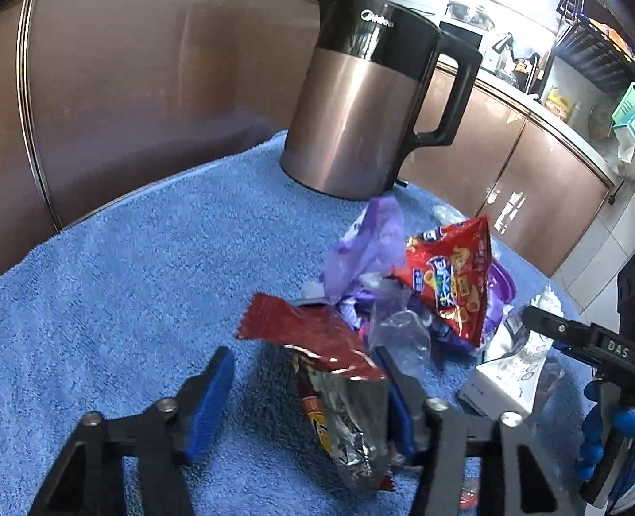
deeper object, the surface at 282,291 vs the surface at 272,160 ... The surface at 272,160.
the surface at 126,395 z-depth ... 109mm.
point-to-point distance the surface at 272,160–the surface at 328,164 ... 93mm.
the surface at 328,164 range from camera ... 299mm.
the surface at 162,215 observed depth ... 224mm.
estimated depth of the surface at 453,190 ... 1031mm.
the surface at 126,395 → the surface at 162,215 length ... 170mm.
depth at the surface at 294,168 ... 323mm.
